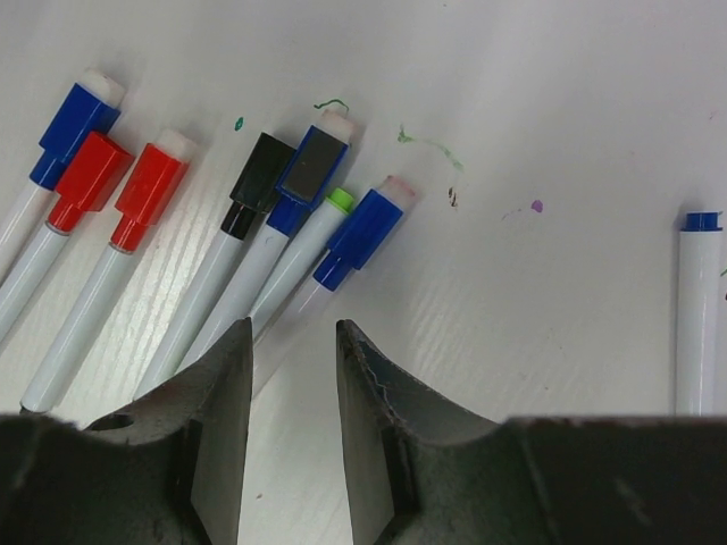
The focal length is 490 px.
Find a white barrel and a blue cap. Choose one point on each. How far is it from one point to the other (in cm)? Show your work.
White barrel: pixel (211, 275), depth ≈ 16.6 cm
Blue cap: pixel (85, 116), depth ≈ 15.6 cm
Gap across the image ≈ 6.4 cm
Depth gap = 16.6 − 15.6 = 1.0 cm
Total distance = √(gap across the image² + depth gap²) = √(6.4² + 1.0²) = 6.5 cm
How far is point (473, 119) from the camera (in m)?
0.15
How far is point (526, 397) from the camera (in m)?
0.16
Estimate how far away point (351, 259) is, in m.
0.15
